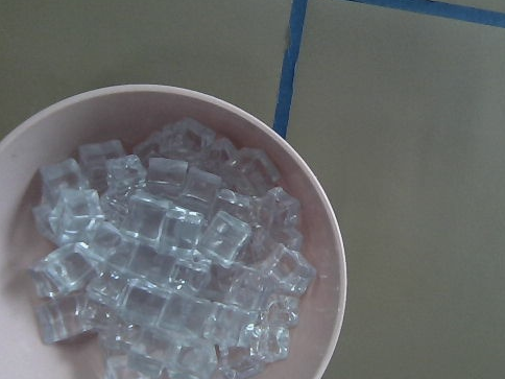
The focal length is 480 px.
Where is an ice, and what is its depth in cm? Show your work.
Pixel: (62, 323)
Endpoints: (39, 324), (81, 313)
Size in the image = sqrt((81 - 39)^2 + (324 - 313)^2) = 43 px
Real size ≈ 2.7 cm
Distance = focal length * real size / size in the image = 480 * 2.7 / 43 = 30.1 cm
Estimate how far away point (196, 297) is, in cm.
29.1
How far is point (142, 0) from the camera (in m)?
0.33
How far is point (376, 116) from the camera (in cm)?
34.2
